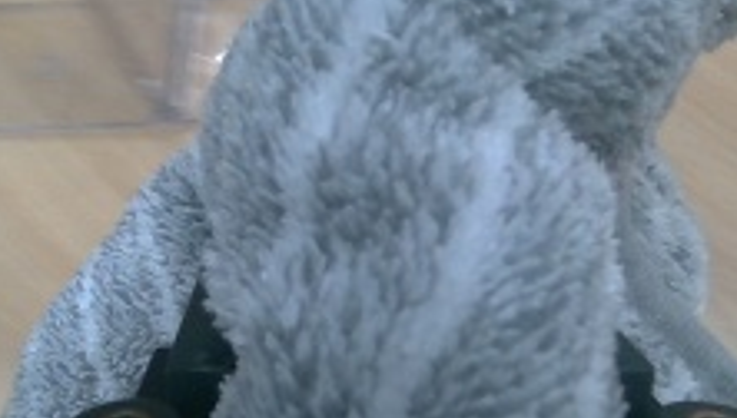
How far does the camera sit from the surface at (705, 71) in mm? Roughly is fine. Write numbers in words. Answer: One hundred eighty-nine millimetres.
For this photo, is the surface at (343, 1) or the surface at (144, 114) closer to the camera? Answer: The surface at (343, 1).
Compare the surface at (732, 333) with the surface at (536, 77): which one is closer to the camera? Answer: The surface at (536, 77).
How far is the cloth seen at (406, 300) from me, looking through this camera in mm? Roughly is fine. Write numbers in words. Answer: Sixty-nine millimetres.
Give the depth of the surface at (429, 134) relative to the camera. Measure in mm. Roughly is fine. Write numbers in words. Answer: Seventy-six millimetres.
How much is the distance from the surface at (619, 366) to the cloth seen at (406, 300) in mm? Roughly is fine. Write numbers in words. Answer: Twenty-seven millimetres.
How far into the scene is the surface at (619, 366), counting from the camera in mm? Roughly is fine. Write numbers in words. Answer: Seventy-nine millimetres.
